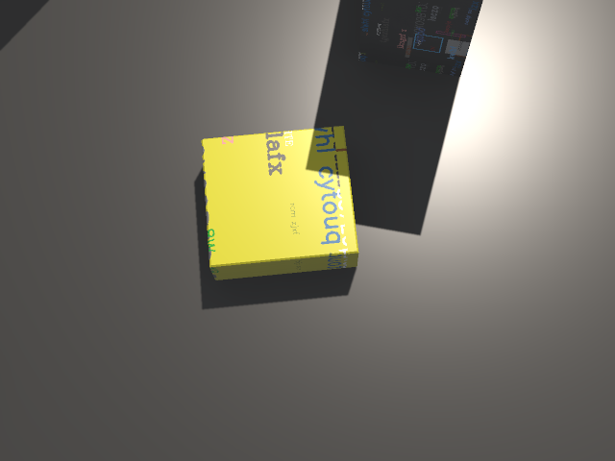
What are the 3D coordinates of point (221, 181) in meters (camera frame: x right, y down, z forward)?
(-0.045, -0.026, 0.488)

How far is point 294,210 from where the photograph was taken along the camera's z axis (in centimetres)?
48.2

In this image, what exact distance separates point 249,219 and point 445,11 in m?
0.145

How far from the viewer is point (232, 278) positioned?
498 mm

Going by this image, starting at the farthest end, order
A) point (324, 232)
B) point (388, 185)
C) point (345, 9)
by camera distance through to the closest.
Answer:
point (345, 9)
point (388, 185)
point (324, 232)

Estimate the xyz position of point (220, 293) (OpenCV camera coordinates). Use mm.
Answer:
(-46, 34, 498)

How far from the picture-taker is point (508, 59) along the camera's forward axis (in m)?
0.538

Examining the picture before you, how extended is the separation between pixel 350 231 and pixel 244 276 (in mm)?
63

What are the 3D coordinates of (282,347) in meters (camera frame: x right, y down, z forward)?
(-0.013, 0.061, 0.488)

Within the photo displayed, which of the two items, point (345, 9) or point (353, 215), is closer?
point (353, 215)

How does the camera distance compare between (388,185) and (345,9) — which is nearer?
(388,185)

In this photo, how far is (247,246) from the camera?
47.7cm

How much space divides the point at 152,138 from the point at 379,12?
145mm

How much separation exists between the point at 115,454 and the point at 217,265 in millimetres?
109

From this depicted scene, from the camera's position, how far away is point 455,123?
0.526 meters

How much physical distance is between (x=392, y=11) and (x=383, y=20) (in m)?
0.011

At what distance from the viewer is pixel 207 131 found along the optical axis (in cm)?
52.7

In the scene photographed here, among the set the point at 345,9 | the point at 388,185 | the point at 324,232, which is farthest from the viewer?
the point at 345,9

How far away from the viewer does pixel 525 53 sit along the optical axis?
53.9 cm

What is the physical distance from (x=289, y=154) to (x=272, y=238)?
0.156ft

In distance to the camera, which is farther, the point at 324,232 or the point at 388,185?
the point at 388,185

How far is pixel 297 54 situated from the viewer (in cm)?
54.1

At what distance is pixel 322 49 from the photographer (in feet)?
1.777
